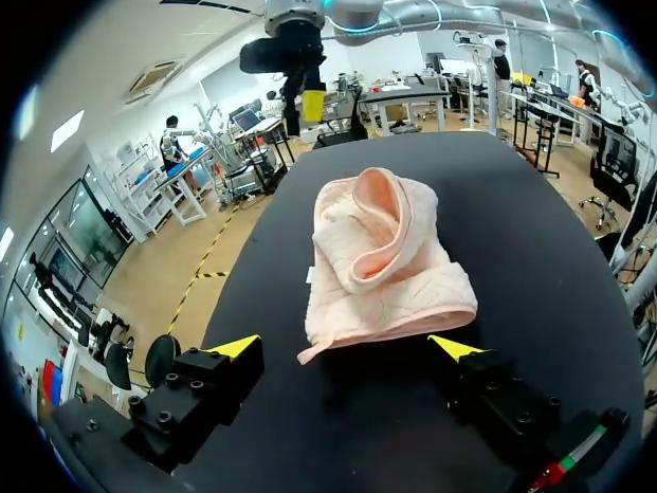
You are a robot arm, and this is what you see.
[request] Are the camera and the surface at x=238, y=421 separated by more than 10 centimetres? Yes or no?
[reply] yes
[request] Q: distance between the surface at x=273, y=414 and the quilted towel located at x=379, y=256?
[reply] 20.5 centimetres
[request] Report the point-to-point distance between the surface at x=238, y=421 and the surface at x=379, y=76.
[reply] 484.0 centimetres
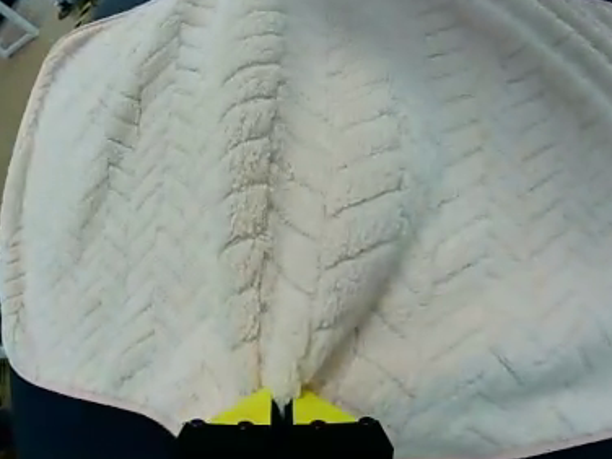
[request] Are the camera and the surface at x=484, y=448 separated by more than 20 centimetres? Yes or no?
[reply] no
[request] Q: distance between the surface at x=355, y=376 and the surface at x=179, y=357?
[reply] 8.3 centimetres
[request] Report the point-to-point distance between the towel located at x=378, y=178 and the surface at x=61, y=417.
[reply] 26.9 centimetres
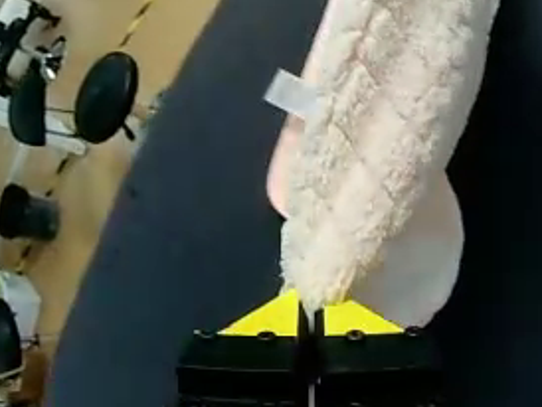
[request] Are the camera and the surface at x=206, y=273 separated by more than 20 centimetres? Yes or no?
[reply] yes
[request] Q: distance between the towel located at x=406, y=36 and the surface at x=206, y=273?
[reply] 34.2 centimetres
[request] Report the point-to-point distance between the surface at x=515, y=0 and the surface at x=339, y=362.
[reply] 34.9 centimetres
